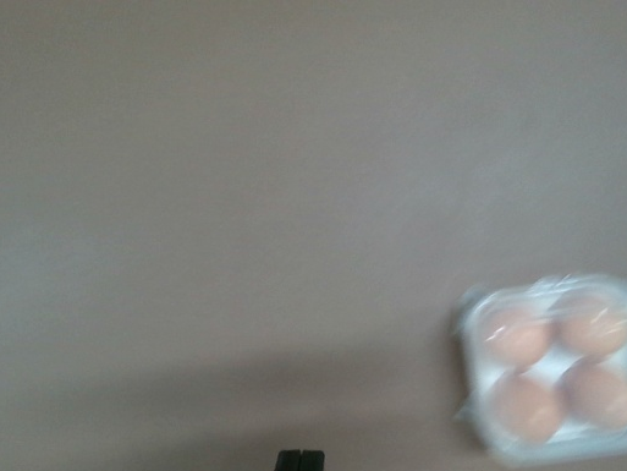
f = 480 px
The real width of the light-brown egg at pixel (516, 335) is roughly 0.039 metres.
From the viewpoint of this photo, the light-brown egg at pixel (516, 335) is 0.271 metres away.
